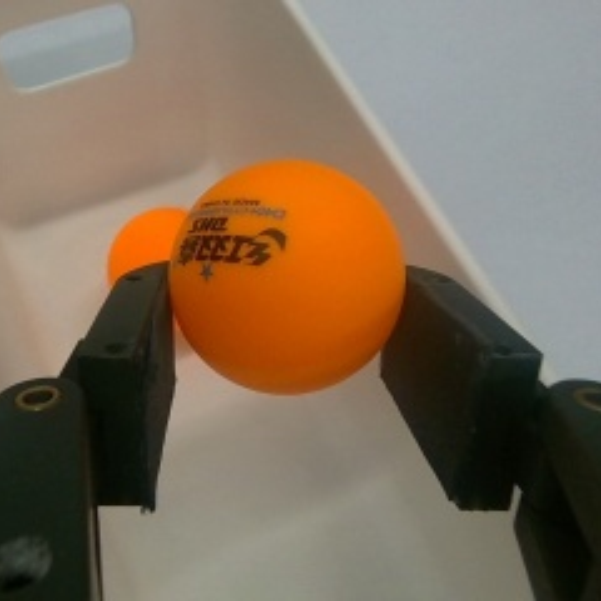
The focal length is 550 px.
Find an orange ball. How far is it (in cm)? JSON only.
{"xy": [286, 259], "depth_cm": 6.9}
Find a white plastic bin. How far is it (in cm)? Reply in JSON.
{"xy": [194, 88], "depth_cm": 18.8}
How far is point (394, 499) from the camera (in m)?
0.176
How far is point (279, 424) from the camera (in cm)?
18.6
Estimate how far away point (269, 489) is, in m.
0.179
